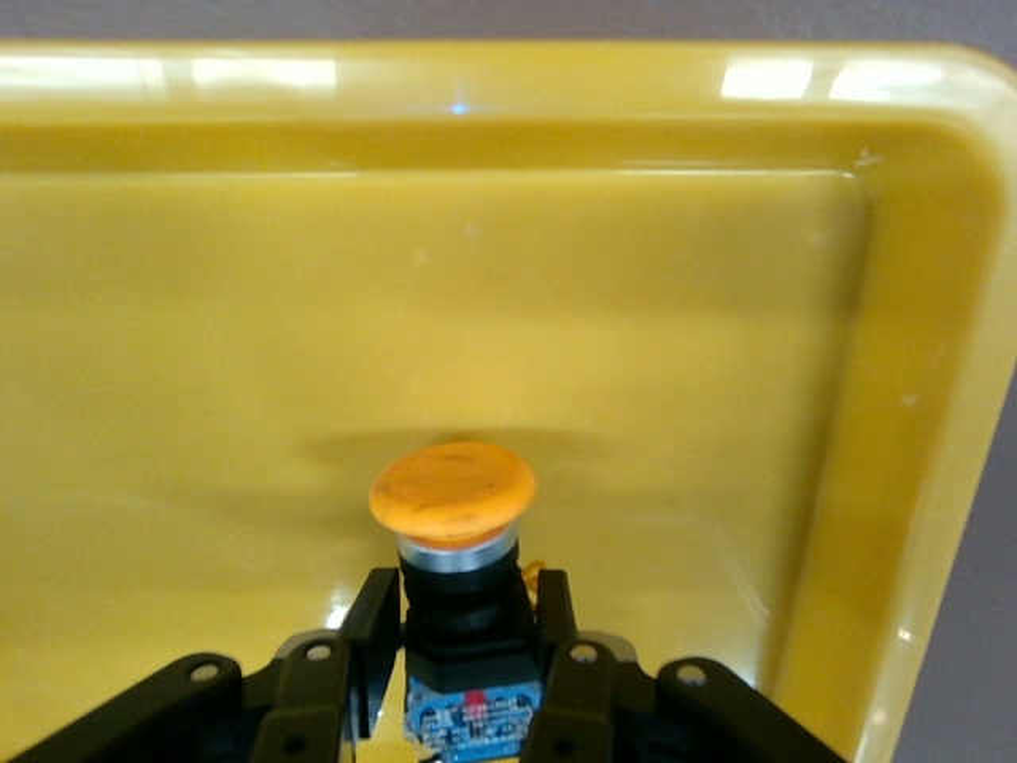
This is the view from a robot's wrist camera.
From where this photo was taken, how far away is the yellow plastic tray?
167 mm.

